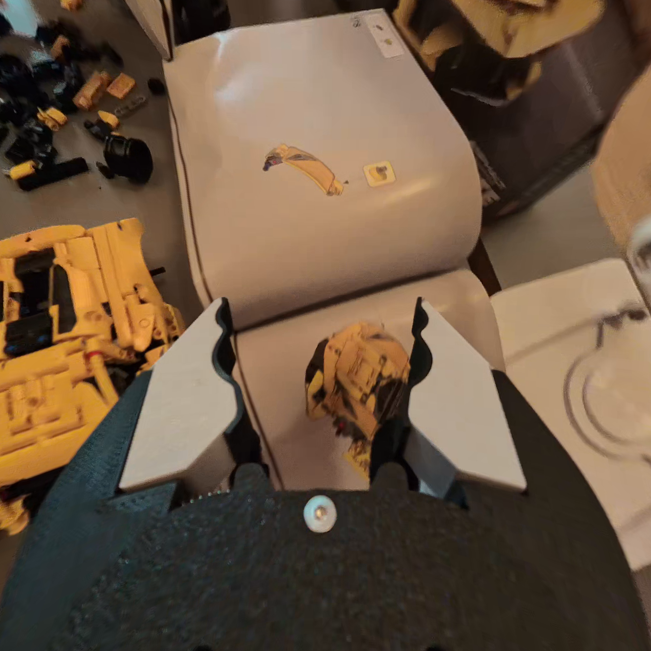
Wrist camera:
(1) distance from camera to point (508, 95)?
[1] 6 centimeters
[2] 19 centimeters
[3] 10 centimeters
[4] 33 centimeters
Solution: 2
(2) What is the distance between point (368, 336) and point (89, 286), measured point to point?
[1] 18 centimeters
[2] 11 centimeters
Solution: 1
(3) closer to camera: point (320, 6) or point (423, 101)?
[1] point (320, 6)
[2] point (423, 101)
Solution: 2
(4) Estimate the distance that separates point (508, 95) and point (423, 101).
[1] 6 centimeters
[2] 3 centimeters
Solution: 1
(5) Estimate the camera's range to point (368, 336).
[1] 19 centimeters
[2] 11 centimeters
Solution: 1
(6) How far away from the viewer does point (89, 286) sit?
[1] 9 centimeters
[2] 17 centimeters
Solution: 2
(7) How far from the camera would you say point (213, 164) is?
[1] 17 centimeters
[2] 24 centimeters
[3] 12 centimeters
[4] 9 centimeters
Solution: 1
